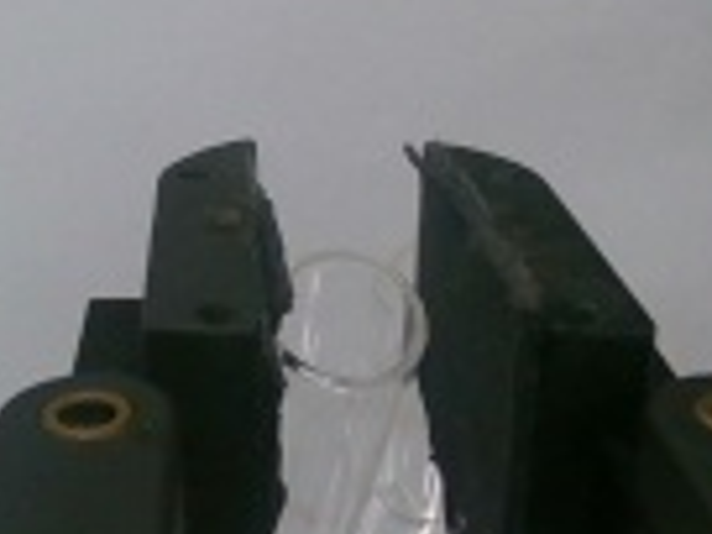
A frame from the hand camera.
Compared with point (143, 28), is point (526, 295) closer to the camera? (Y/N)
Y.
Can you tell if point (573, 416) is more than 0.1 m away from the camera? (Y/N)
N.
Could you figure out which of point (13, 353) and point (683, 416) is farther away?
Point (13, 353).
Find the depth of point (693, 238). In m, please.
0.287 m.
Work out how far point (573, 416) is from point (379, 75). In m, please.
0.242 m.
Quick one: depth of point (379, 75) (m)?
0.314 m.
